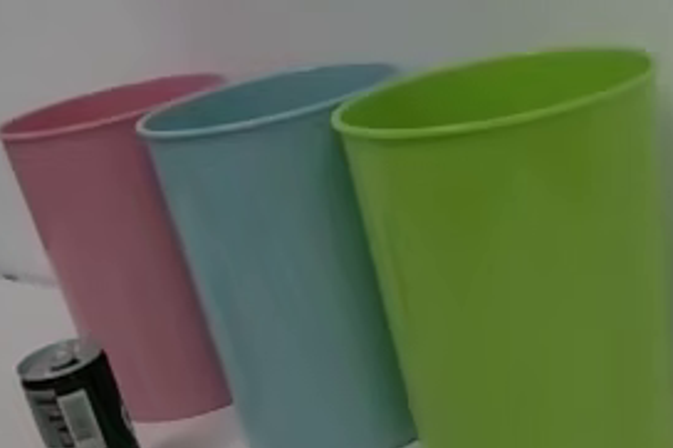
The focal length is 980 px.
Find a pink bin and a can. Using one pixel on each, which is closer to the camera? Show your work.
Pink bin: at (115, 243), depth ≈ 66.6 cm
Can: at (82, 429), depth ≈ 58.3 cm
Comparison: 58.3 < 66.6
Answer: can
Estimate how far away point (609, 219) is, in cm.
44.6
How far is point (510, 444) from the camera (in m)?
0.495
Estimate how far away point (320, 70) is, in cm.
66.4
